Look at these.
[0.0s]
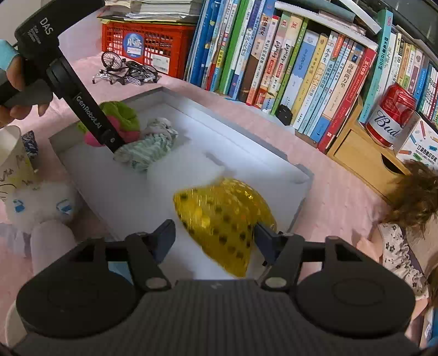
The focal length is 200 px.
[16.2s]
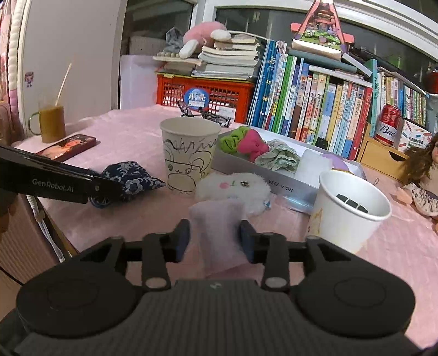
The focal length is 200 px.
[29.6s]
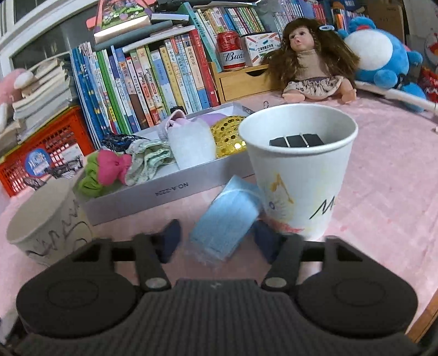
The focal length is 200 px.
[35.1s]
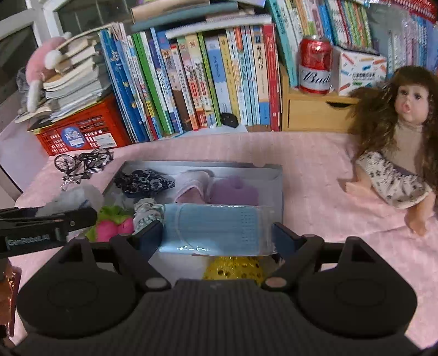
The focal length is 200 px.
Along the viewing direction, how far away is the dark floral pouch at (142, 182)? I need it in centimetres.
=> 30.6 centimetres
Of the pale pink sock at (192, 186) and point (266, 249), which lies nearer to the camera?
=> Point (266, 249)
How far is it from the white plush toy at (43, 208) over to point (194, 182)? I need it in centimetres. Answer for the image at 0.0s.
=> 14.2 centimetres
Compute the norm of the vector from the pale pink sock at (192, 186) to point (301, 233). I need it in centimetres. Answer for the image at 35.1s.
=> 16.0 centimetres
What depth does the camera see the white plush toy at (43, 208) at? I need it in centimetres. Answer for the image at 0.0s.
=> 12.3 centimetres
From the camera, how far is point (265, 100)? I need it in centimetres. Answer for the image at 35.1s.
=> 41.3 centimetres
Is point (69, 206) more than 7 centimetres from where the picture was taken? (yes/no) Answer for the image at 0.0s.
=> Yes
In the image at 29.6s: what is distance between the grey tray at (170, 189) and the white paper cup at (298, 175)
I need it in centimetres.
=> 14.6 centimetres
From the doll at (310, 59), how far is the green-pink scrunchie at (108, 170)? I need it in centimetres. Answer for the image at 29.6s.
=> 47.7 centimetres
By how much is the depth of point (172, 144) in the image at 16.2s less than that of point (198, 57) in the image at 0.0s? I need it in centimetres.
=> 17.4 centimetres
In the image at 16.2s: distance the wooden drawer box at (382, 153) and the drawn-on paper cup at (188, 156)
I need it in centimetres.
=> 55.0 centimetres
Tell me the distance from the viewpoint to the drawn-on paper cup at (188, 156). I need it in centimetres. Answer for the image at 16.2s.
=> 22.8 centimetres
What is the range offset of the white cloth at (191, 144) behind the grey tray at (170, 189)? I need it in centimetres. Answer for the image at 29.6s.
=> 4.0 centimetres
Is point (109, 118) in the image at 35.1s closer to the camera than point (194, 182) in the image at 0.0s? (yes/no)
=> No
